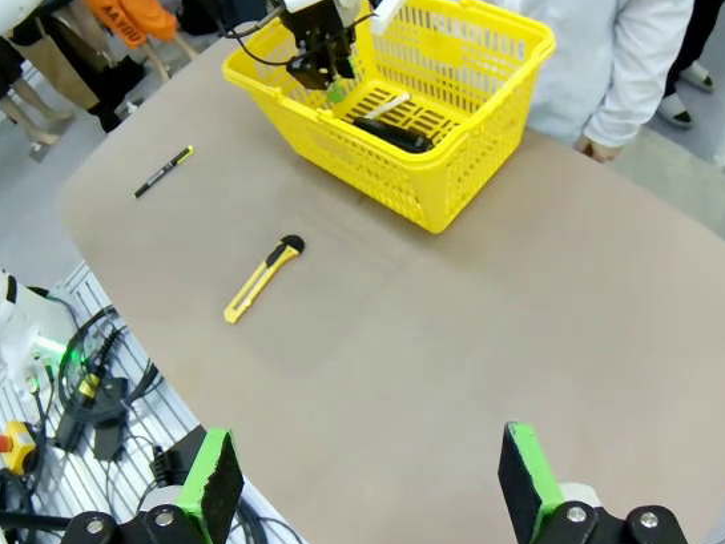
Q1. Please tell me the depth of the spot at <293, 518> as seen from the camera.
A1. Maybe 47.7cm.

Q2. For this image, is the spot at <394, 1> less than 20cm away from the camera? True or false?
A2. False.

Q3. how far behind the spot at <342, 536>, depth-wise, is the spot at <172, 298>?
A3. The spot at <172, 298> is farther by 19.9cm.

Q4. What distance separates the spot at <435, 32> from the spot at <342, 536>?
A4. 62.6cm or so.

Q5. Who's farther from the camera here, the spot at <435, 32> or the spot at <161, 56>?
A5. The spot at <161, 56> is further.

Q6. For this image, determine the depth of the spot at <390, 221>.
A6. 62.6cm or so.

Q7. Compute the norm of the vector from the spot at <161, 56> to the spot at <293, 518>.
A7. Somewhere around 304.0cm.

